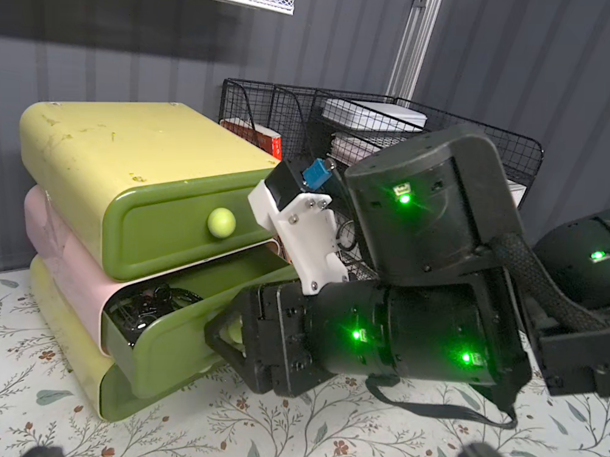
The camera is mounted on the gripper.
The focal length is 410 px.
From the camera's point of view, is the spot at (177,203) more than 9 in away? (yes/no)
Yes.
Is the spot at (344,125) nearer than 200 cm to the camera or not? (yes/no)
Yes.
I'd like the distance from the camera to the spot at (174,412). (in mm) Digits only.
391
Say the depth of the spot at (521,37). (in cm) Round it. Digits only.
71
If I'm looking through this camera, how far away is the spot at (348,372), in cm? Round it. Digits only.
26
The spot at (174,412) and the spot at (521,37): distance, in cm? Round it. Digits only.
73
